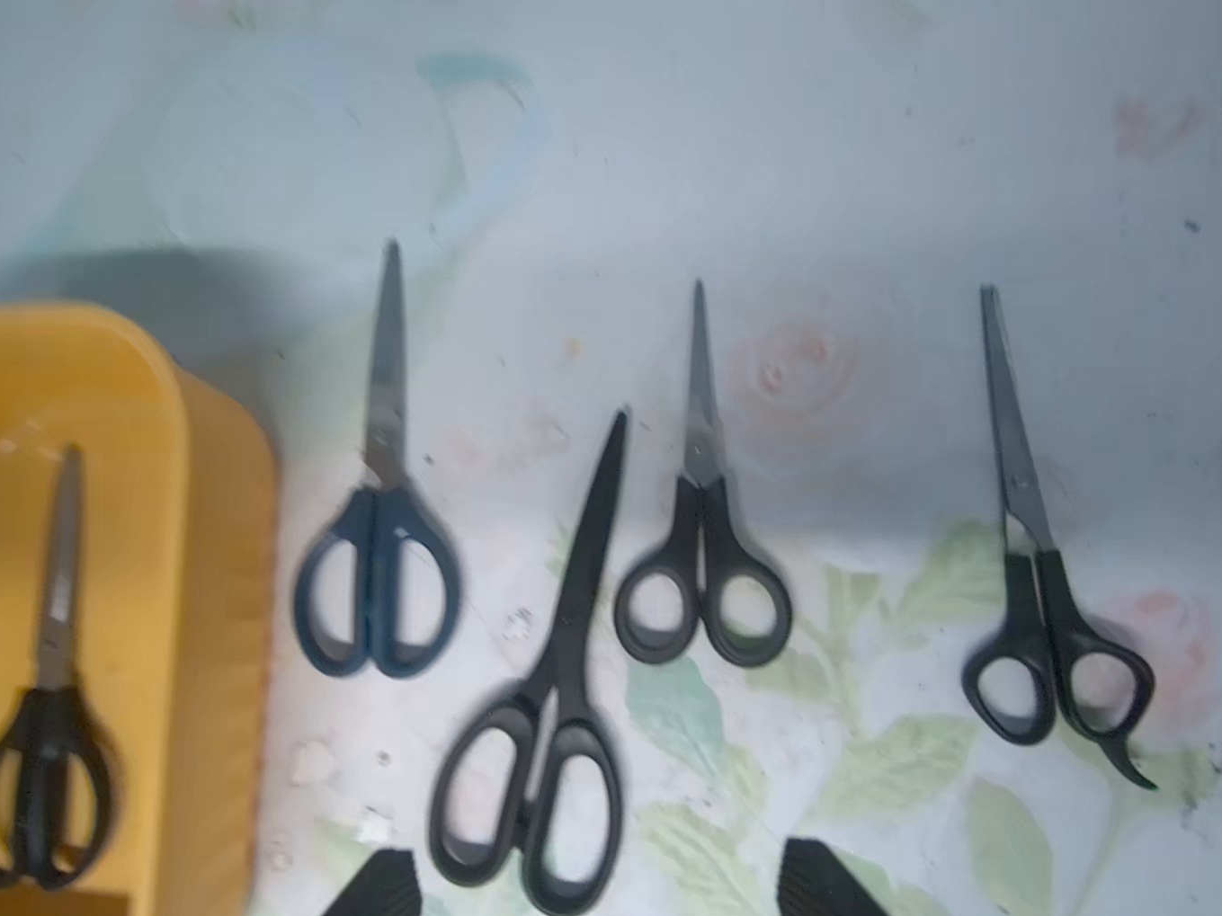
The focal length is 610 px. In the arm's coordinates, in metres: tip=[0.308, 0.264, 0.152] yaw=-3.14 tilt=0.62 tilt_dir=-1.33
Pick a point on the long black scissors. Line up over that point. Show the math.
Long black scissors: pixel (564, 898)
Going straight down, the gripper lands at: (640, 715)
Offset right in the image ≈ -0.028 m
Offset up in the image ≈ -0.063 m
Image right, in the arm's axes = (cos(yaw), sin(yaw)) = (cos(-3.14), sin(-3.14)) = (-1.000, -0.002)
Image up, in the arm's axes = (-sin(yaw), cos(yaw)) = (0.002, -1.000)
Move = offset right × image right + offset up × image up = -0.028 × (-1.000, -0.002) + (-0.063) × (0.002, -1.000) = (0.028, 0.063) m
Goal = tip + move = (0.308, 0.264) + (0.028, 0.063) = (0.336, 0.327) m
Length of the move = √(0.028² + 0.063²) = 0.069 m
Lined up before moving (within 0.02 m)? 0.069 ≥ 0.02, so no
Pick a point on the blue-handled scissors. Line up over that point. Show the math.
Blue-handled scissors: pixel (384, 516)
Going straight down, the gripper lands at: (640, 715)
Offset right in the image ≈ -0.102 m
Offset up in the image ≈ 0.070 m
Image right, in the arm's axes = (cos(yaw), sin(yaw)) = (cos(-3.14), sin(-3.14)) = (-1.000, -0.002)
Image up, in the arm's axes = (-sin(yaw), cos(yaw)) = (0.002, -1.000)
Move = offset right × image right + offset up × image up = -0.102 × (-1.000, -0.002) + 0.070 × (0.002, -1.000) = (0.102, -0.070) m
Goal = tip + move = (0.308, 0.264) + (0.102, -0.070) = (0.410, 0.194) m
Length of the move = √(0.102² + (-0.070)²) = 0.124 m
Lined up before moving (within 0.02 m)? 0.124 ≥ 0.02, so no
